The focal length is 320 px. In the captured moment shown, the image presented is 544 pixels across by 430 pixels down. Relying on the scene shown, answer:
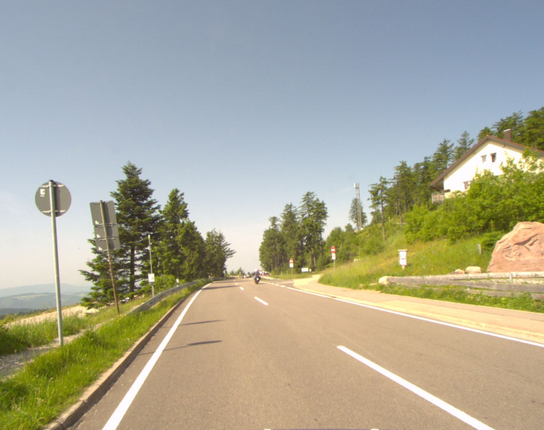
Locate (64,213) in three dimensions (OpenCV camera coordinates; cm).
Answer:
(-344, -1, 527)

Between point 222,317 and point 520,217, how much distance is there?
2073cm

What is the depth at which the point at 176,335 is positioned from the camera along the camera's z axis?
317 inches

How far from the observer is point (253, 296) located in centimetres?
1854

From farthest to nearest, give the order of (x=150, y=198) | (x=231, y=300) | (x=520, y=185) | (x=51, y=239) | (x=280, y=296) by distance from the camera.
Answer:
(x=150, y=198) > (x=520, y=185) > (x=280, y=296) > (x=231, y=300) > (x=51, y=239)

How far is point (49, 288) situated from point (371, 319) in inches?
326

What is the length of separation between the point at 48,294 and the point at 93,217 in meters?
3.48

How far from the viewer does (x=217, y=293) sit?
74.1 feet

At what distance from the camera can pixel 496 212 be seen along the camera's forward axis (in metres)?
20.6

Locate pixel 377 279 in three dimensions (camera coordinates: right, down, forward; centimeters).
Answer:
(636, 391, 1894)

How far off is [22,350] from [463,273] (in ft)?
55.2

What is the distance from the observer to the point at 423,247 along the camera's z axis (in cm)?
2509

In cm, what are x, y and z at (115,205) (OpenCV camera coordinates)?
(-1309, -70, 2683)

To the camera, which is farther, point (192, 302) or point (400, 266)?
point (400, 266)

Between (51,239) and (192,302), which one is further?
(192,302)

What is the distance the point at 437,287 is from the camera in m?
13.2

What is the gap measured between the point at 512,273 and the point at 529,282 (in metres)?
3.30

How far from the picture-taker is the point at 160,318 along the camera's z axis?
33.3 ft

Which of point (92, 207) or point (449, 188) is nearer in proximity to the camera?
point (92, 207)

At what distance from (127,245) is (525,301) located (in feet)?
83.3

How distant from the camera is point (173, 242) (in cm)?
4687

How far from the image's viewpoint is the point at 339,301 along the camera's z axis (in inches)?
555

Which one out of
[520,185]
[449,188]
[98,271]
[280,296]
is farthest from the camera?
[449,188]
